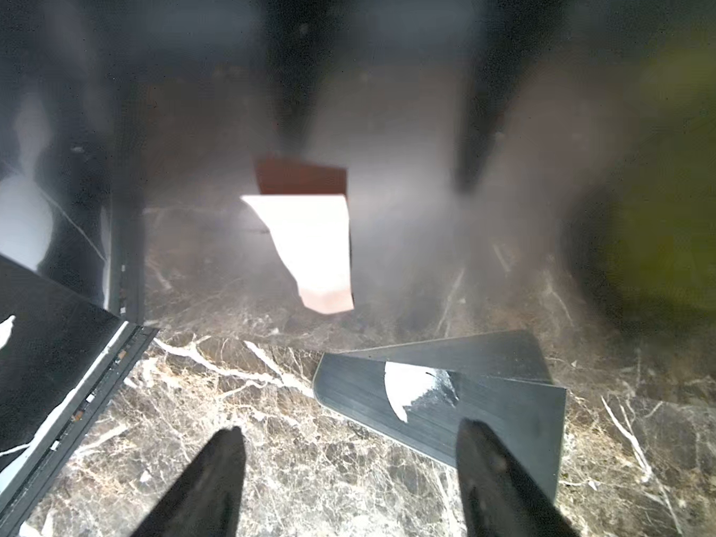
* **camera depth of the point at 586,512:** 384 mm.
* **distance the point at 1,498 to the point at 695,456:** 680 mm.
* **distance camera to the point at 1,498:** 303 mm.
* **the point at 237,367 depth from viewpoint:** 364 mm.
